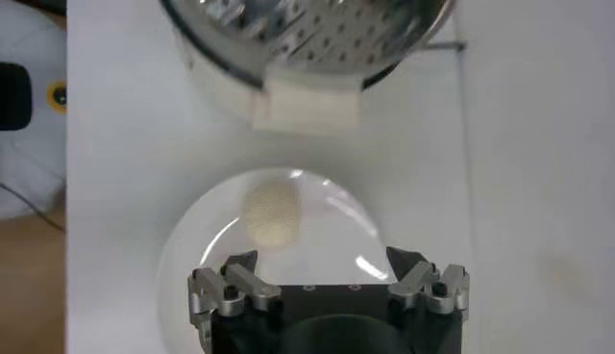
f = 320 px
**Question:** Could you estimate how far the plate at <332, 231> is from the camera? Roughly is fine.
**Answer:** 18 in.

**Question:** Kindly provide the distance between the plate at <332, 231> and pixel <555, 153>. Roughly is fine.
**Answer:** 12 in.

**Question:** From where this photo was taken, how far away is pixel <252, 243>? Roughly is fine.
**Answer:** 17 in.

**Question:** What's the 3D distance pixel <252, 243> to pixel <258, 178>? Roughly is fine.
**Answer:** 4 in.

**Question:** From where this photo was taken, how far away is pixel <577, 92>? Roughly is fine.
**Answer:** 15 in.

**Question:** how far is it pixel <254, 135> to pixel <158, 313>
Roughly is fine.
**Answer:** 10 in.

